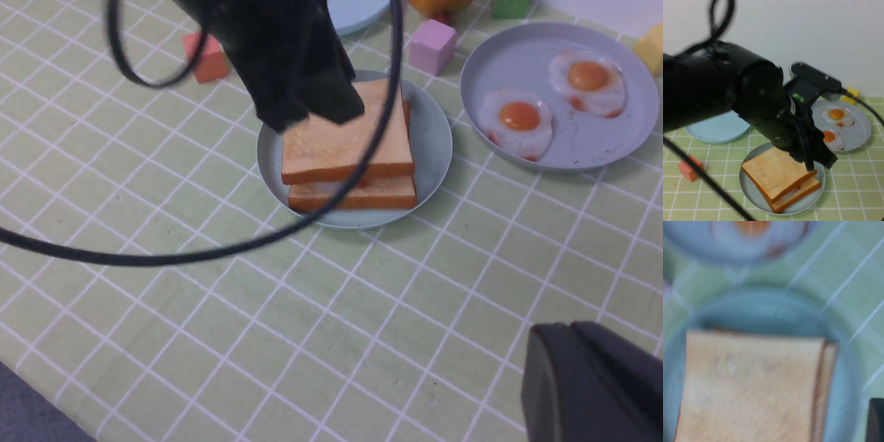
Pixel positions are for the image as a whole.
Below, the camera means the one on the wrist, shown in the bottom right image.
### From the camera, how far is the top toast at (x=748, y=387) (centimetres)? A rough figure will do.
The camera is 25 cm from the top toast at (x=748, y=387).

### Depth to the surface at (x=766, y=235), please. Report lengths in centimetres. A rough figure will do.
Maybe 31 cm.

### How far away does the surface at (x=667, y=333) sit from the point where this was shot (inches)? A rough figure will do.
Maybe 12 in.

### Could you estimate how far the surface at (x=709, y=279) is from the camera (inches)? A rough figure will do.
12 in from the camera.

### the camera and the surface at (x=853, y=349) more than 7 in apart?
yes

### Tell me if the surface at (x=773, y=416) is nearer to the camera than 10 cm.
no

